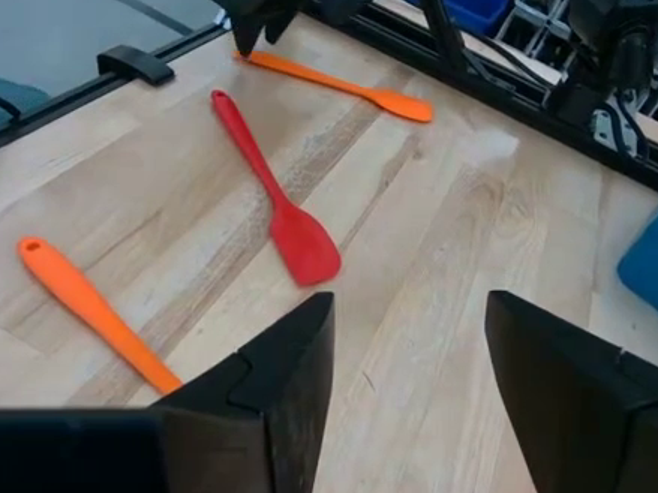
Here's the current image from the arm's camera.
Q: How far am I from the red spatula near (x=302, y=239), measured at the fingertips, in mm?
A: 238
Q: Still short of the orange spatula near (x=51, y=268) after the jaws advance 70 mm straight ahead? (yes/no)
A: Yes
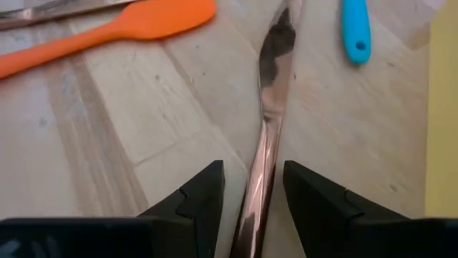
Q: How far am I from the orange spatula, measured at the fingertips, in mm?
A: 105
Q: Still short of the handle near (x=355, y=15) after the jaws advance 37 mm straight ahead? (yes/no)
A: Yes
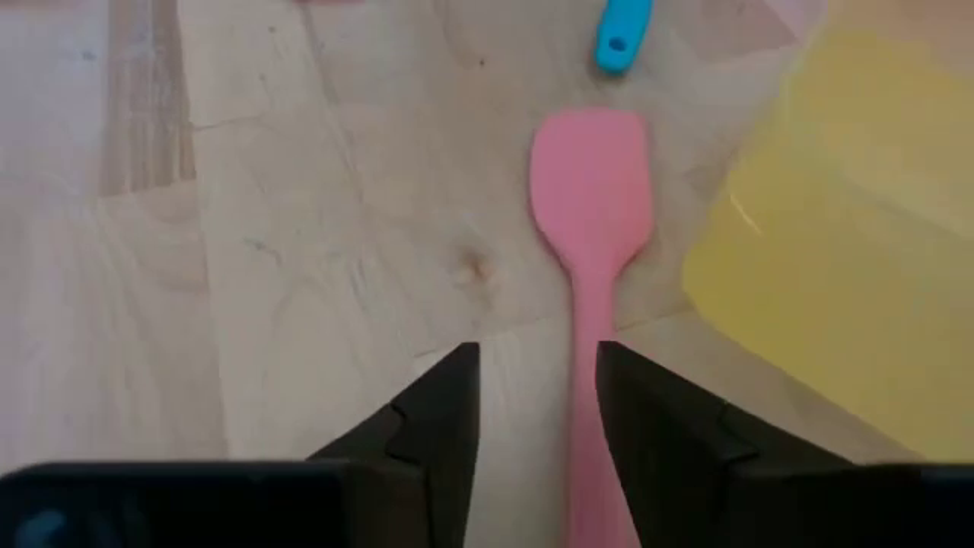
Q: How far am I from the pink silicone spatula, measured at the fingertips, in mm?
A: 84
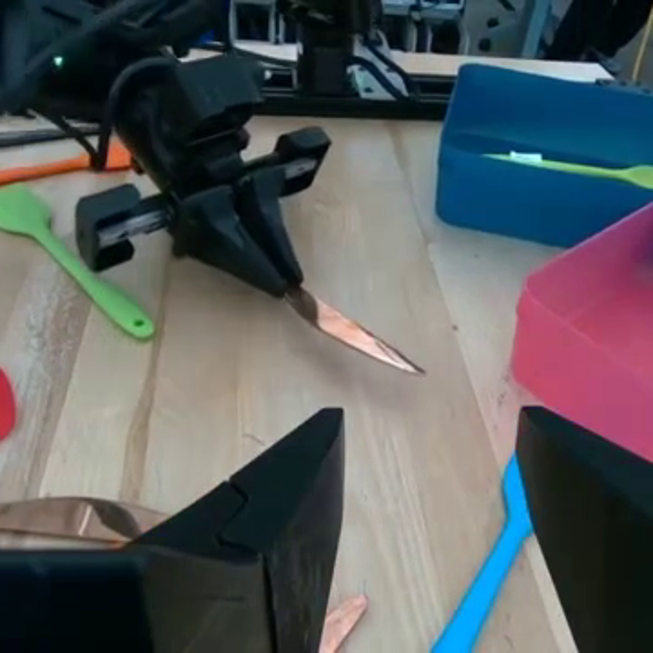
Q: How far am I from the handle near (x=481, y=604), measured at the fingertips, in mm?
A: 192
